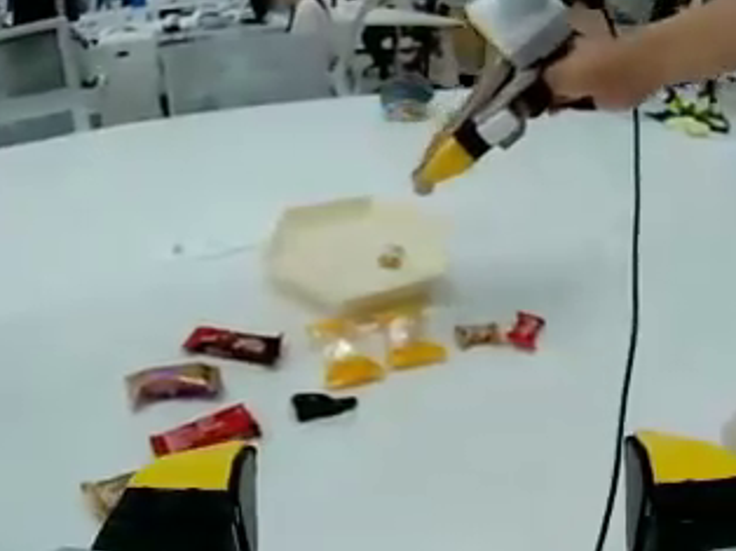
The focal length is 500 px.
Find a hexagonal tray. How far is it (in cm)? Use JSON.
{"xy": [326, 245], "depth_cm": 58.1}
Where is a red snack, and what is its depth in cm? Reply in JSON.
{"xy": [226, 425], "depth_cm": 32.8}
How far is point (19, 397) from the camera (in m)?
0.310
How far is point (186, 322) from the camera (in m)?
0.441
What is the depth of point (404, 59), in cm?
419.0
